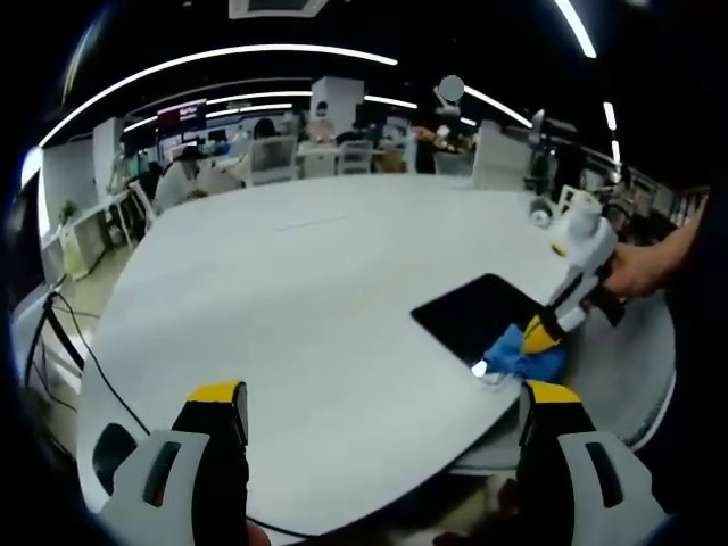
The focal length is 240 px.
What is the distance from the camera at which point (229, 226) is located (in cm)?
59.8

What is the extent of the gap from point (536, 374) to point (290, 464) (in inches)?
11.34

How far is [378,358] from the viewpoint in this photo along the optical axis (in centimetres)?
27.7

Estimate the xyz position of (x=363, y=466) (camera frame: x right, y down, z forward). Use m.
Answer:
(-0.011, 0.171, 0.168)

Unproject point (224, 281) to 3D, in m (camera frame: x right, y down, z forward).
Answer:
(-0.277, 0.008, 0.382)

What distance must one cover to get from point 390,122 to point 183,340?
4.810 metres

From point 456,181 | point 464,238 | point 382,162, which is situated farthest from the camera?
point 382,162

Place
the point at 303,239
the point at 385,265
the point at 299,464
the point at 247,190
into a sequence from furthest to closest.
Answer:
the point at 247,190 → the point at 303,239 → the point at 385,265 → the point at 299,464

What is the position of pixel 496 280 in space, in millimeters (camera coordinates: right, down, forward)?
(236, 6, 430)

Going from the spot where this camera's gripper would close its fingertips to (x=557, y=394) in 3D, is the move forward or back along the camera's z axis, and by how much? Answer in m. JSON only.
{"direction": "back", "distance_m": 0.048}

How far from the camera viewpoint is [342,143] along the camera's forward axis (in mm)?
2916

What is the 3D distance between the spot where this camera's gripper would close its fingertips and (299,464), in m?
0.142

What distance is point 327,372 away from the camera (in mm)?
255

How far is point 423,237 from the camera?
58.4cm

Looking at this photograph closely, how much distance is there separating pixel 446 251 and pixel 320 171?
9.236ft

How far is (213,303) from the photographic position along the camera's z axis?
330 mm

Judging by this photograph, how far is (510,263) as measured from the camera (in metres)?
0.508

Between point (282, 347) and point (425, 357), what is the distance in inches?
7.03

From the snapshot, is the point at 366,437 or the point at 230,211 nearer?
the point at 366,437

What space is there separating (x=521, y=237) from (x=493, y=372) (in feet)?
1.919

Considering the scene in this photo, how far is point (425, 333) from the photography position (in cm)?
31.5

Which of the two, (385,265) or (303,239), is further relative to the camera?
(303,239)

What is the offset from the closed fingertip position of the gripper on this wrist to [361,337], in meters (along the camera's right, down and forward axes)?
(-0.016, 0.027, 0.180)

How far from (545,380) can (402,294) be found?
0.254 meters

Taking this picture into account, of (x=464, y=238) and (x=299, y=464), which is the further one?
(x=464, y=238)

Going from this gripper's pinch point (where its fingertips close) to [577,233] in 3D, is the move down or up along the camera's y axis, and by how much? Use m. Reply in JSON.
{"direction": "up", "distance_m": 0.096}

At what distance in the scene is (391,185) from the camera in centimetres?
107.9
